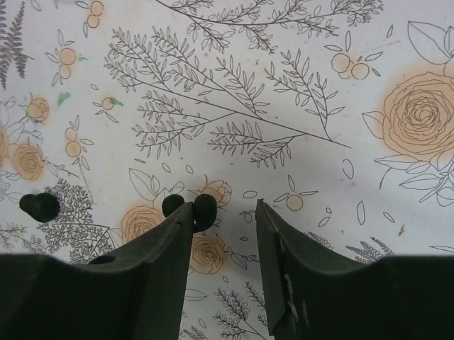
Q: I'm wondering whether the black earbud at x=41, y=207 is less wide than 50 mm.
(a) Yes (b) No
A: (a) Yes
Q: What is the distance between the camera and the black earbud at x=41, y=207?
(a) 189 mm (b) 377 mm
A: (a) 189 mm
